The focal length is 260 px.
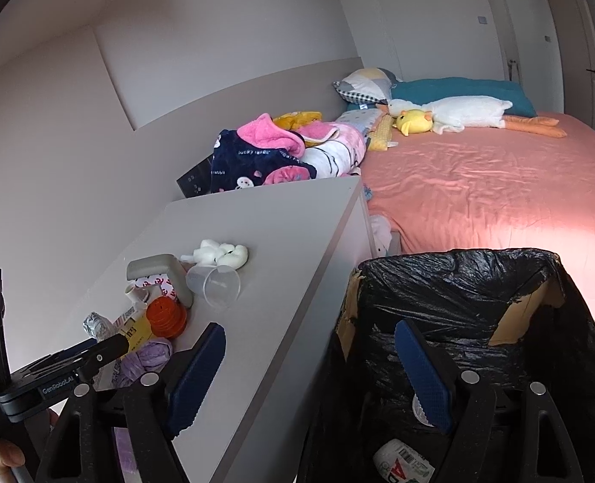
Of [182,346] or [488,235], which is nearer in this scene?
[182,346]

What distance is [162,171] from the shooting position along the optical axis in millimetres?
594

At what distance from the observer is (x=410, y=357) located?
0.299 feet

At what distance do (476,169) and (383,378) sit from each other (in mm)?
848

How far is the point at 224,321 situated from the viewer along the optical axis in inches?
9.36

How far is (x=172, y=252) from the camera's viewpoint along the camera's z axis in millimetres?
393

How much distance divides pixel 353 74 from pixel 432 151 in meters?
1.065

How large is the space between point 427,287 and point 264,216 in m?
0.256

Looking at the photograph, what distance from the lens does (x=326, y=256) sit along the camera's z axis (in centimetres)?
27.3

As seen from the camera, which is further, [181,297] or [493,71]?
[493,71]

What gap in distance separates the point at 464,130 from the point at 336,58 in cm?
112.2

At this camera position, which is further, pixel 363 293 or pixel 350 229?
pixel 363 293

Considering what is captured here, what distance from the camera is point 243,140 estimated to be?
62.9 cm

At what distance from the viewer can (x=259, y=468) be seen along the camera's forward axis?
0.514 feet

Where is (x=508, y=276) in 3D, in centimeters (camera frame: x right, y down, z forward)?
(29.5, 4.4, 27.8)

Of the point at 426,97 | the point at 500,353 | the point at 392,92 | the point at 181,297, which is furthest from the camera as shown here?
the point at 392,92

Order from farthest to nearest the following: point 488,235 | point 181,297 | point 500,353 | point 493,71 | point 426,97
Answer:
point 493,71 > point 426,97 > point 488,235 > point 500,353 > point 181,297

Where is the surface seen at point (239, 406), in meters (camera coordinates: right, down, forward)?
(-0.045, 0.122, 0.163)

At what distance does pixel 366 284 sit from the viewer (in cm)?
36.5

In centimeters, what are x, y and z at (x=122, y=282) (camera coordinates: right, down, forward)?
(-31.0, 6.8, 38.5)

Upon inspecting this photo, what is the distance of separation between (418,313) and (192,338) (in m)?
0.326

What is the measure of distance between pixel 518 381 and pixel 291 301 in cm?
41.4

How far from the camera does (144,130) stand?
53.1 centimetres
